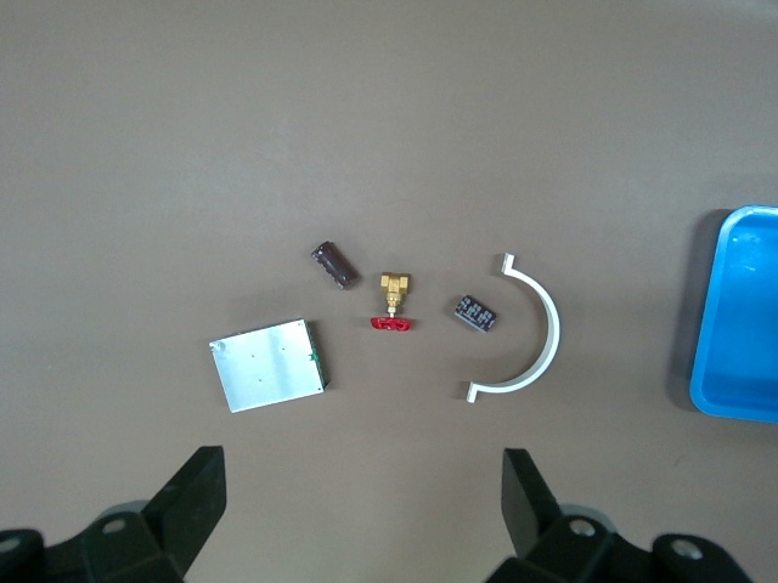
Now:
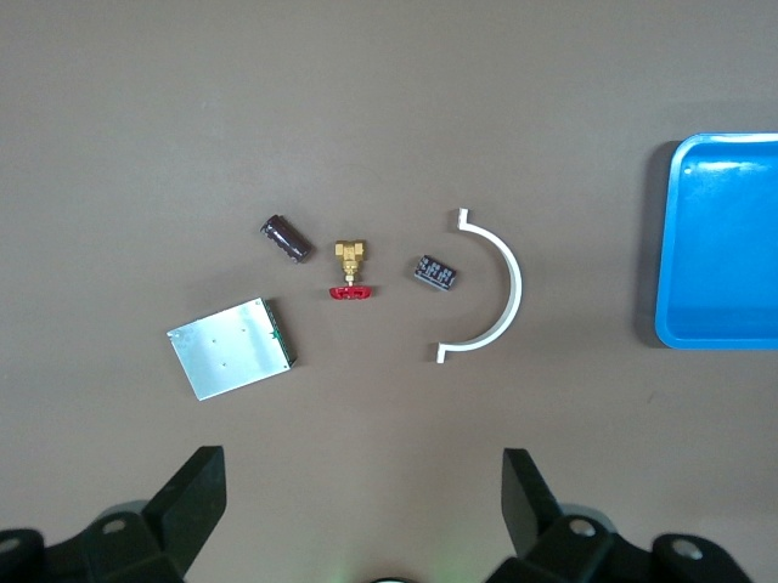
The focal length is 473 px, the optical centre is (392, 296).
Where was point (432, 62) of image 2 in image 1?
[493, 112]
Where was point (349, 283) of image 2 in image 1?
[390, 315]
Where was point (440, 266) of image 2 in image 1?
[481, 308]
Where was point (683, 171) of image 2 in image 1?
[731, 240]
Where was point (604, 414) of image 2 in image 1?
[629, 472]
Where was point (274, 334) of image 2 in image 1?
[312, 356]
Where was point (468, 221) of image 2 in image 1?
[513, 267]
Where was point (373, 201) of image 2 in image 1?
[422, 237]
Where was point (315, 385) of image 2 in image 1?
[344, 410]
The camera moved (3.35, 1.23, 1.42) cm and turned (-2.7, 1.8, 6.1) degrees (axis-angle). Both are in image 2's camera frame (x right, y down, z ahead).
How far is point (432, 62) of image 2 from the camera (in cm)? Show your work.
Match in image 1: (493, 112)
Lens distortion: small
Without the rotation = (493, 112) rotated by (2.7, -1.8, -6.1) degrees = (458, 78)
Shift in x = 458 − 432 = 26 px
Pixels from centre = 458 − 392 = 66 px
Depth = (focal length × move right − pixels from centre × move ahead) / shift = (473 × 3.35 − 66 × 1.42) / 26 = (1584.55 − 93.72) / 26 = 1490.83 / 26 = 57.3 cm
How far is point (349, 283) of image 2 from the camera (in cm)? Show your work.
Match in image 1: (390, 315)
Lens distortion: small
Without the rotation = (390, 315) rotated by (2.7, -1.8, -6.1) degrees = (376, 294)
Shift in x = 376 − 349 = 27 px
Pixels from centre = 376 − 392 = -16 px
Depth = (focal length × move right − pixels from centre × move ahead) / shift = (473 × 3.35 − (-16) × 1.42) / 27 = (1584.55 − (-22.72)) / 27 = 1607.27 / 27 = 59.5 cm
